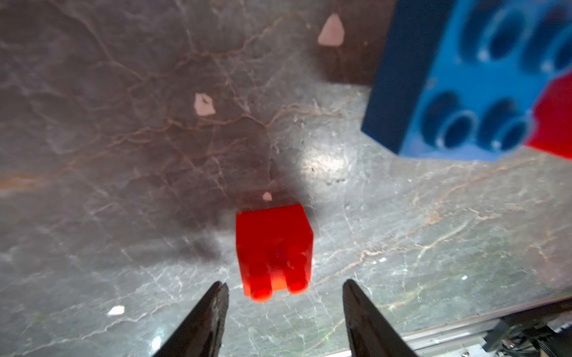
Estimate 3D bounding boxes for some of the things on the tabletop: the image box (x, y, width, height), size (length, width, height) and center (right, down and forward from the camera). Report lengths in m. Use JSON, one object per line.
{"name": "red toy brick", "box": [236, 204, 77, 98], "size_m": [0.030, 0.028, 0.024], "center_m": [-0.006, 0.029, 0.091]}

